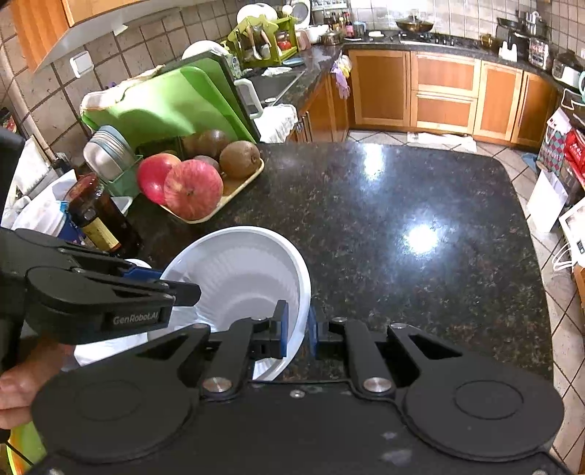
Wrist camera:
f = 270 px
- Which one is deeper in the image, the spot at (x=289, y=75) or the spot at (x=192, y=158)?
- The spot at (x=289, y=75).
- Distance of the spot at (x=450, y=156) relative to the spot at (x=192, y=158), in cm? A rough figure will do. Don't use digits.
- Forty-two centimetres.
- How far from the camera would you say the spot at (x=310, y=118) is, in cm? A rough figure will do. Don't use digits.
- One hundred nineteen centimetres.
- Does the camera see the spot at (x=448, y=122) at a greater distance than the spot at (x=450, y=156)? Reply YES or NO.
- YES.
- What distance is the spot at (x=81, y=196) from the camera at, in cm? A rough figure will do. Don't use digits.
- Twenty-five centimetres.
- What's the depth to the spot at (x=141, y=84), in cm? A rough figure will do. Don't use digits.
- Thirty-seven centimetres.
